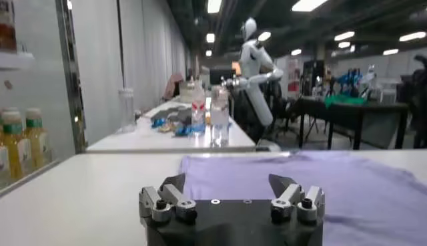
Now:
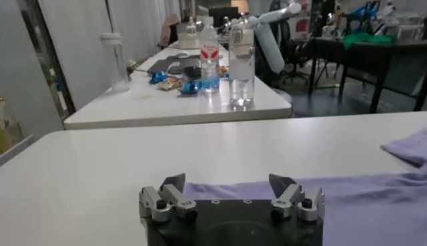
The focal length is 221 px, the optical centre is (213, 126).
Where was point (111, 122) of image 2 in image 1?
[120, 151]
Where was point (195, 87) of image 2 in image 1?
[187, 131]
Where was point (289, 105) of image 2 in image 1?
[254, 144]
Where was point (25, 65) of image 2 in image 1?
[61, 109]
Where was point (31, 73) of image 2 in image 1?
[64, 114]
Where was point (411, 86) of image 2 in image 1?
[386, 141]
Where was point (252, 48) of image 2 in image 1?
[227, 103]
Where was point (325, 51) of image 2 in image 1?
[311, 109]
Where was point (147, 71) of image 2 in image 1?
[150, 118]
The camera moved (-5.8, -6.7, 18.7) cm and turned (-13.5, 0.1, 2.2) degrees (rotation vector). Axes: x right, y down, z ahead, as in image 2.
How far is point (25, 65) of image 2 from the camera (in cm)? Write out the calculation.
Match in image 1: (61, 109)
Lens distortion: small
Without the rotation = (61, 109) rotated by (13.5, -0.1, -2.2) degrees = (52, 61)
Parallax in x = 52 - 25 = 27 px
Pixels from centre = 52 - 213 = -161 px
Depth = (focal length * move right - pixels from centre * move ahead) / parallax = (221 * (-5.8) - (-161) * 18.7) / 27 = (-1281.8 - (-3010.7)) / 27 = 1728.9 / 27 = 64.0 cm
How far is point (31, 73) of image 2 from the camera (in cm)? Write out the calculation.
Match in image 1: (64, 114)
Lens distortion: small
Without the rotation = (64, 114) rotated by (13.5, -0.1, -2.2) degrees = (56, 66)
Parallax in x = 56 - 31 = 25 px
Pixels from centre = 56 - 213 = -157 px
Depth = (focal length * move right - pixels from centre * move ahead) / parallax = (221 * (-5.8) - (-157) * 18.7) / 25 = (-1281.8 - (-2935.9)) / 25 = 1654.1 / 25 = 66.2 cm
